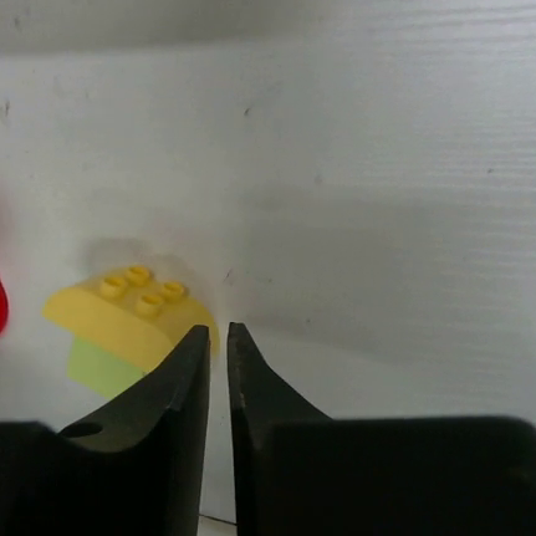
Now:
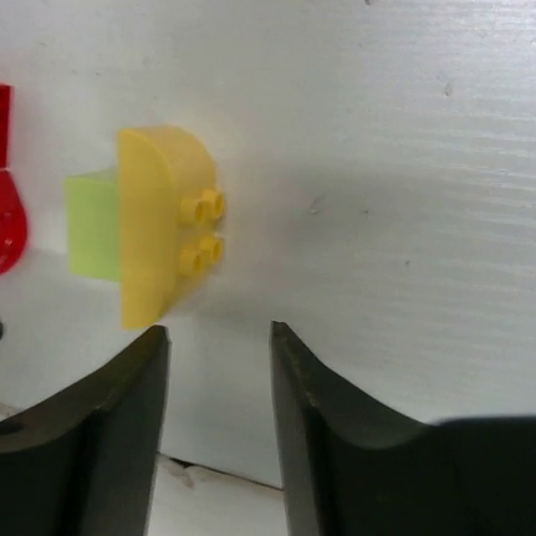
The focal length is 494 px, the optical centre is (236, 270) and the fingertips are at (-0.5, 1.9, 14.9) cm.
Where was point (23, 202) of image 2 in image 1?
[2, 281]
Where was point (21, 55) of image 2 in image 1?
out of view
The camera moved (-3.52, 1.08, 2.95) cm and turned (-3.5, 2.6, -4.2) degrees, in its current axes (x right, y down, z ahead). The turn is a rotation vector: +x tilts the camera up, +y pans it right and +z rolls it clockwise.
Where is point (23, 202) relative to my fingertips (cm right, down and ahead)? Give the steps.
Match in image 1: (2, 281)
Lens distortion: small
With the camera's turn undone = (2, 281) rotated by (3.5, -2.6, 4.2) degrees = (-26, 232)
Disparity in x = -26 - 23 = -49 px
Pixels from centre = -26 - 236 = -262 px
Depth = (focal length * move right - pixels from centre * move ahead) / disparity = (494 * (-3.52) - (-262) * 2.95) / (-49) = (-1738.88 - (-772.9)) / (-49) = -965.98 / (-49) = 19.7 cm
Right of the camera = (x - centre x) * depth / focal length = (23 - 236) * 19.7 / 494 = -8.5 cm
Down from the camera = (y - centre y) * depth / focal length = (202 - 270) * 19.7 / 494 = -2.7 cm
From the fingertips = (right, down, depth) - fingertips = (-8.5, -2.7, 19.7) - (-0.5, 1.9, 14.9) = (-8.0, -4.6, 4.8) cm
If I closed now, would that point be between the fingertips? no
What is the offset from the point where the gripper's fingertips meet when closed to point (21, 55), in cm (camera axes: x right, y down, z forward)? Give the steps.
Match in image 1: out of view, so can't triangulate
Estimated depth: about 17.8 cm
Right of the camera: about -7.8 cm
Down from the camera: about -7.9 cm
From the fingertips = (right, down, depth) - fingertips = (-7.8, -7.9, 17.8) - (-0.5, 1.9, 14.9) = (-7.3, -9.8, 2.9) cm
If I closed now, would that point be between the fingertips? no
